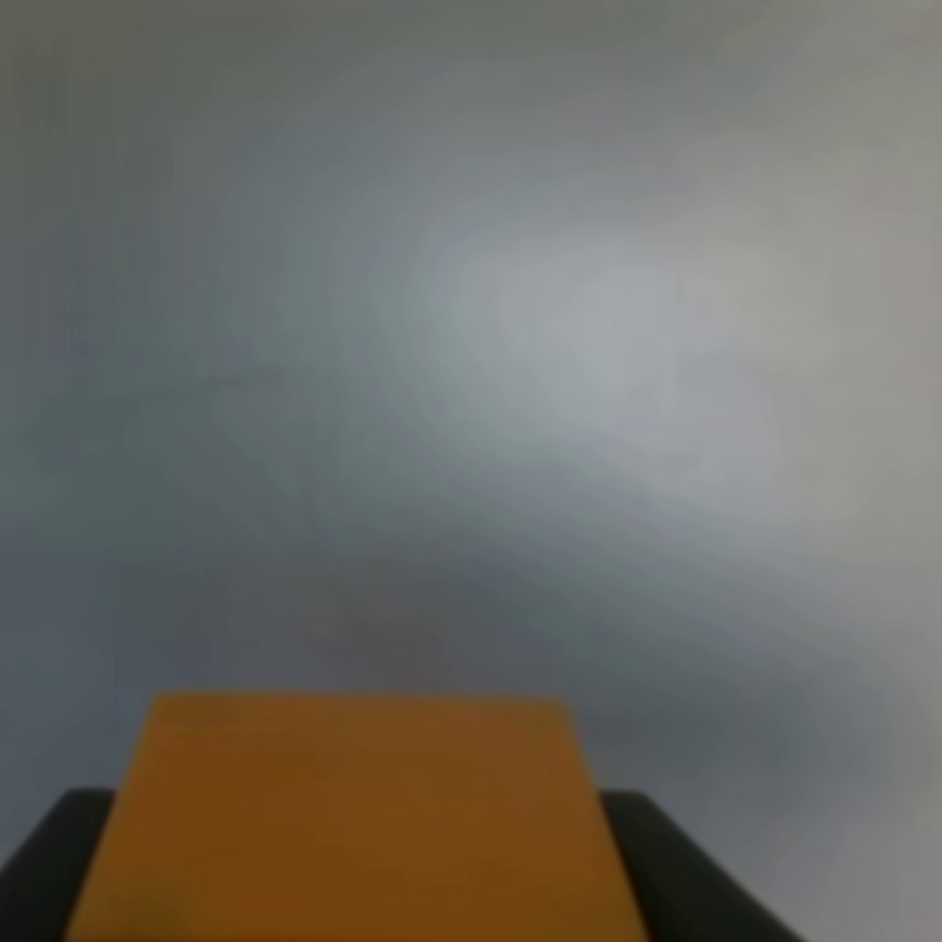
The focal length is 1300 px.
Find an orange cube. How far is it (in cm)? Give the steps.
Position in the image: (318, 859)
Edges: (95, 861), (619, 861)
Apparent span = 619 - 95 = 524 px
True span ~ 4.1 cm
Depth = focal length * true span / apparent span = 1300 * 4.1 / 524 = 10.2 cm
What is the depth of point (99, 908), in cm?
9.4
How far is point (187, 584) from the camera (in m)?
0.16
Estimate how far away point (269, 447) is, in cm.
15.4
